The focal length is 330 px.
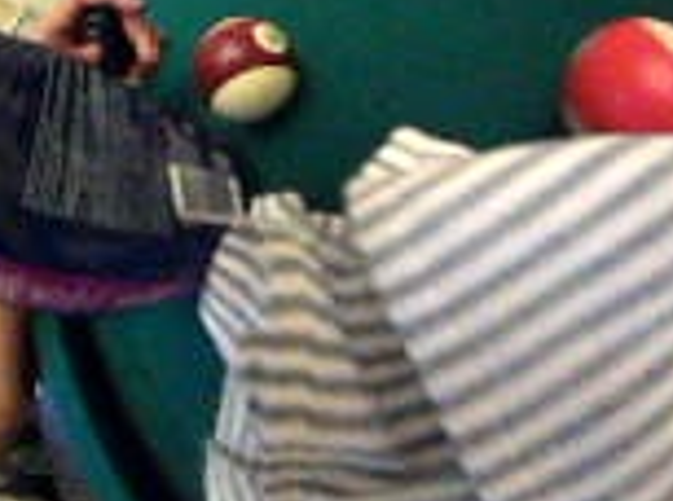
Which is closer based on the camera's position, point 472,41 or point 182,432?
point 472,41

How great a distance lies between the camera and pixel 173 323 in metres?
0.21

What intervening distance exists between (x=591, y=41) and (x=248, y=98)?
6.28 inches

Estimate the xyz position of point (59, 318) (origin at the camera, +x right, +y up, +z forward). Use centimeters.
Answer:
(-23.9, -7.5, 23.8)

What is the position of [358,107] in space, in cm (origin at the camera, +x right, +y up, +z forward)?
(1.3, 7.6, 16.8)

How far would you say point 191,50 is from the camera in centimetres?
24.6

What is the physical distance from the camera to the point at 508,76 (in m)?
0.14

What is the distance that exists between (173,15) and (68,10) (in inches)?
6.17

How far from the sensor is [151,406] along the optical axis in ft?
0.68

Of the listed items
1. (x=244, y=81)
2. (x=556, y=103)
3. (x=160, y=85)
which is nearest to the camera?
(x=556, y=103)

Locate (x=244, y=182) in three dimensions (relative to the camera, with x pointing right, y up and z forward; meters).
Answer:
(-0.056, 0.040, 0.195)

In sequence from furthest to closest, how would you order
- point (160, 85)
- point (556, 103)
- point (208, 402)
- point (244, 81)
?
point (160, 85)
point (208, 402)
point (244, 81)
point (556, 103)

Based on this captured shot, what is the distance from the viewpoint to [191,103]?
22.9 cm

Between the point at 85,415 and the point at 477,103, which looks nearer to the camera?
the point at 477,103

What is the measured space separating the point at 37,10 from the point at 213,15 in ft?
7.60

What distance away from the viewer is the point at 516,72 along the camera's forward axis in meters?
0.13

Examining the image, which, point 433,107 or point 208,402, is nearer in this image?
point 433,107

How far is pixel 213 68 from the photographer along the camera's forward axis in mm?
150

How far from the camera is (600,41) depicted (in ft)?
0.26

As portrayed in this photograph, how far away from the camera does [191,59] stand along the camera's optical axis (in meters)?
0.24

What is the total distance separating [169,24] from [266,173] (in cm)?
25.5

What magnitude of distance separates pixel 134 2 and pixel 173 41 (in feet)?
0.36

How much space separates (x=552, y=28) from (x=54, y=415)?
0.44 m
